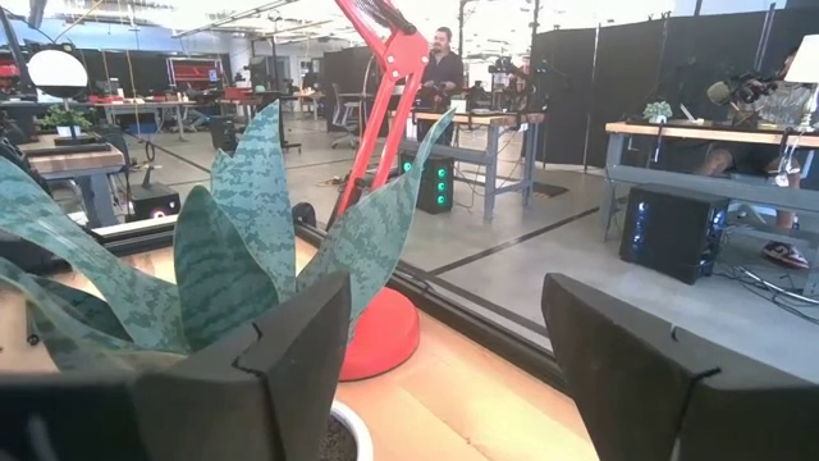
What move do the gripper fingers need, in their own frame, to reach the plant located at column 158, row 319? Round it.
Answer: Approximately 4 in left, 1 in down and 2 in forward.
